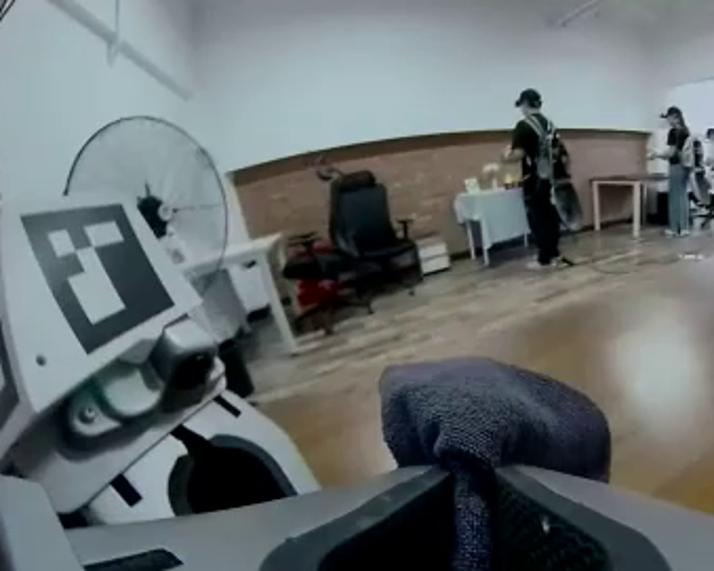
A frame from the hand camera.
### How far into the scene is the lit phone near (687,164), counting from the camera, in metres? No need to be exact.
no lit phone in this image

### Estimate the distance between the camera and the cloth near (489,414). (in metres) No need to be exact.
0.1 m

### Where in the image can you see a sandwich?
no sandwich in view

